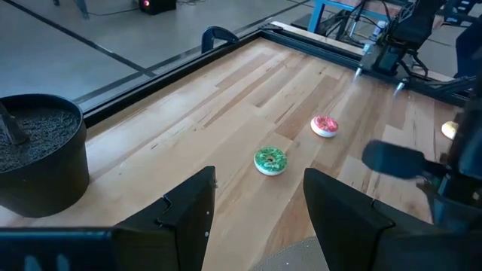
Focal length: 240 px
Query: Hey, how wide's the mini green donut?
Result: Approx. 4.8 cm.
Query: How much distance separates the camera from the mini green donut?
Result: Approx. 36.0 cm.
